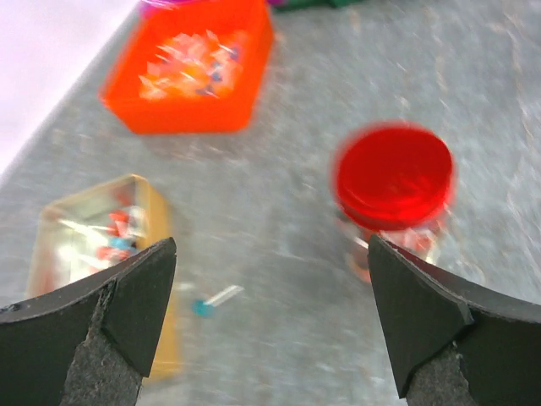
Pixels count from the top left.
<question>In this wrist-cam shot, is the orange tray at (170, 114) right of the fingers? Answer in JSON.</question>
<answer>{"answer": false}</answer>
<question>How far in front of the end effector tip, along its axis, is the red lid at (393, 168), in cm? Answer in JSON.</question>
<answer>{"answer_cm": 4.9}</answer>
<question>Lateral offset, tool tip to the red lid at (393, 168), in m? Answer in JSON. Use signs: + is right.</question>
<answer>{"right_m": 0.066}</answer>
